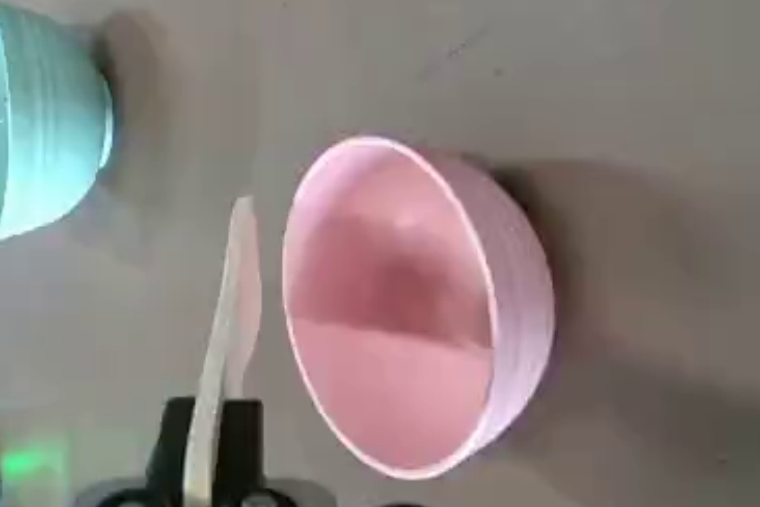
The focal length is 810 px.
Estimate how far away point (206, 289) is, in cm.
53.3
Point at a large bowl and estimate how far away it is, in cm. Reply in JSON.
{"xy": [34, 96], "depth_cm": 58.4}
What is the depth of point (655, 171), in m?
0.25
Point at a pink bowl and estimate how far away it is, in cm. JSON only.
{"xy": [416, 267], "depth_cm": 32.8}
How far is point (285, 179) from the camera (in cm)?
44.1
